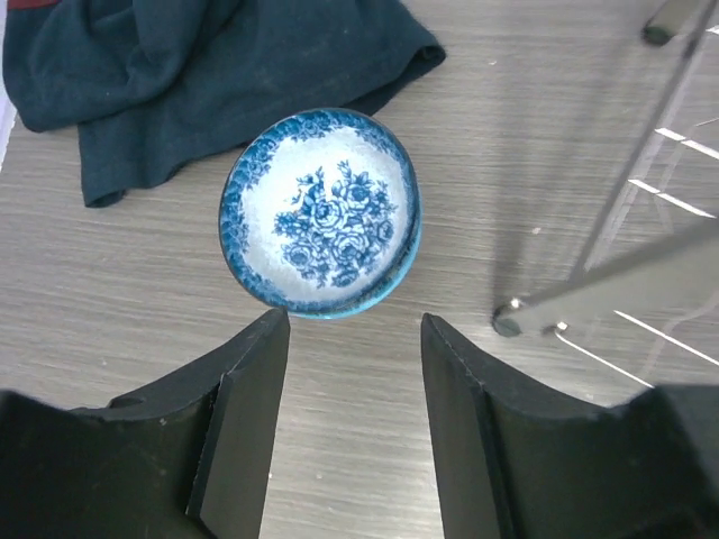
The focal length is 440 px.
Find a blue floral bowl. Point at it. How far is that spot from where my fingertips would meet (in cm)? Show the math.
Where the fingertips would meet: at (352, 321), depth: about 14.9 cm
Blue floral bowl: at (320, 207), depth: about 26.1 cm
Ahead = object depth - fingertip depth = 26.1 - 14.9 = 11.2 cm
Right of the fingertips: about -2.1 cm
Down from the fingertips: about -5.5 cm
Total distance = sqrt(ahead^2 + right^2 + down^2) = sqrt(11.2^2 + (-2.1)^2 + (-5.5)^2) = 12.7 cm
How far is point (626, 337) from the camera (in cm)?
30.8
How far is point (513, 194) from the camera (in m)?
0.34
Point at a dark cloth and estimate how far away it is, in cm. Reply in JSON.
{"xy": [169, 83], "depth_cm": 34.5}
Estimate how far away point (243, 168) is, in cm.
26.2
